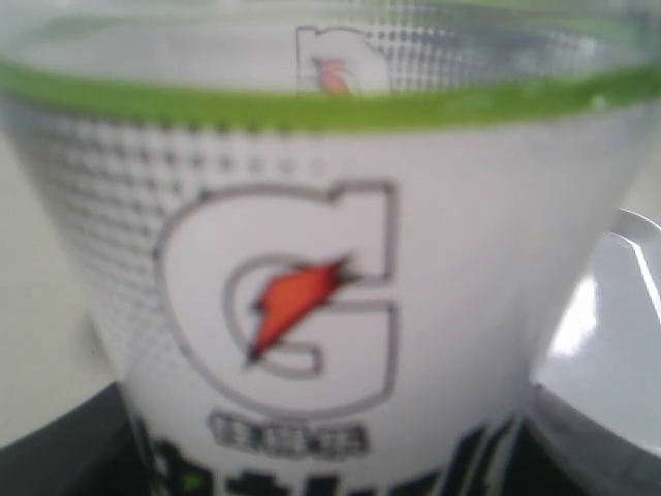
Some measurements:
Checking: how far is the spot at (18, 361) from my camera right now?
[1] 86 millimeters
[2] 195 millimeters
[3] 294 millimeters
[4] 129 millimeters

[2]

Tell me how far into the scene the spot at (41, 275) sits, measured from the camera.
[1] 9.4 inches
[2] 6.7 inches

[1]

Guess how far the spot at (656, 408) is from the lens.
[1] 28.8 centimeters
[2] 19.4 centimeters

[2]

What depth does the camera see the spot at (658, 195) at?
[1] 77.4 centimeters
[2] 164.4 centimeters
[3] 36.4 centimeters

[3]

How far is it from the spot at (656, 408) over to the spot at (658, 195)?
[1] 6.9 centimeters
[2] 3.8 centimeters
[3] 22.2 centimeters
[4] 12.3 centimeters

[3]

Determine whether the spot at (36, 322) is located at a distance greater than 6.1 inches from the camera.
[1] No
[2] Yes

[2]

